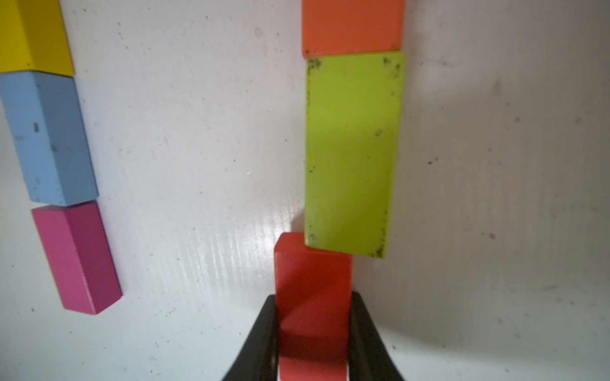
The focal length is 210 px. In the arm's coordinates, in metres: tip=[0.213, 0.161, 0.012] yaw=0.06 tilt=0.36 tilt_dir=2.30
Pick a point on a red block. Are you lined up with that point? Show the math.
Red block: pixel (311, 270)
Where the gripper would land: (311, 308)
Gap right in the picture ≈ 0.002 m
Gap up in the picture ≈ 0.024 m
Picture right, in the arm's axes = (cos(yaw), sin(yaw)) = (cos(0.06), sin(0.06)) = (0.998, 0.060)
Picture up, in the arm's axes = (-sin(yaw), cos(yaw)) = (-0.060, 0.998)
Move = gap right × picture right + gap up × picture up = 0.002 × (0.998, 0.060) + 0.024 × (-0.060, 0.998) = (0.001, 0.024) m
Goal = tip + move = (0.213, 0.161) + (0.001, 0.024) = (0.214, 0.185) m
Distance to move = √(0.001² + 0.024²) = 0.024 m
Lined up (within 0.02 m)? 0.024 ≥ 0.02, so no
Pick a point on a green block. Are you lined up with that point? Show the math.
Green block: pixel (351, 155)
Where the gripper would land: (311, 308)
Gap right in the picture ≈ 0.016 m
Gap up in the picture ≈ 0.064 m
Picture right, in the arm's axes = (cos(yaw), sin(yaw)) = (cos(0.06), sin(0.06)) = (0.998, 0.060)
Picture up, in the arm's axes = (-sin(yaw), cos(yaw)) = (-0.060, 0.998)
Move = gap right × picture right + gap up × picture up = 0.016 × (0.998, 0.060) + 0.064 × (-0.060, 0.998) = (0.012, 0.065) m
Goal = tip + move = (0.213, 0.161) + (0.012, 0.065) = (0.225, 0.226) m
Distance to move = √(0.012² + 0.065²) = 0.066 m
Lined up (within 0.02 m)? 0.066 ≥ 0.02, so no
